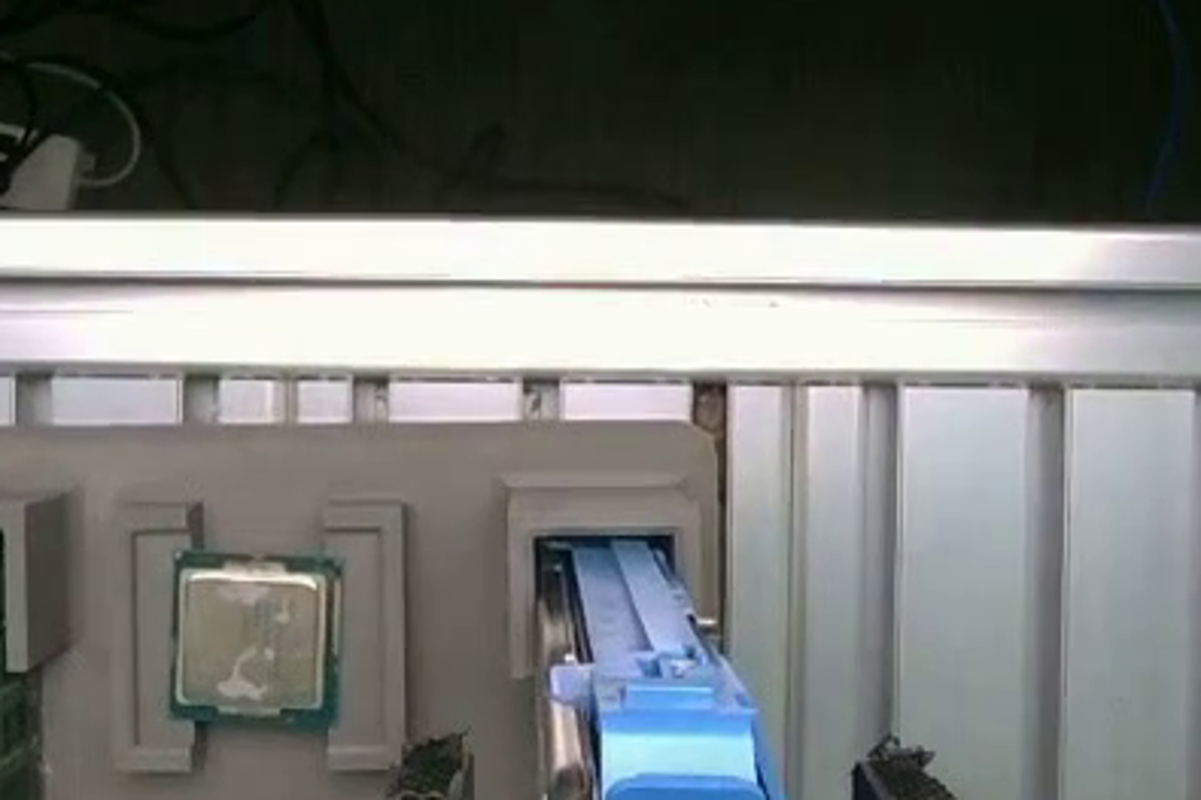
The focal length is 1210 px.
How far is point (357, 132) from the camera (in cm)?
111.3
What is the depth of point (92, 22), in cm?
111.2
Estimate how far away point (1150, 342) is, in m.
0.282
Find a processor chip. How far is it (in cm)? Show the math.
Pixel: (253, 619)
Endpoints: (174, 634), (334, 642)
Span in the image = sqrt((334 - 174)^2 + (642 - 634)^2) = 160 px
True span ≈ 3.5 cm
Depth = focal length * true span / span in the image = 1210 * 3.5 / 160 = 26.5 cm
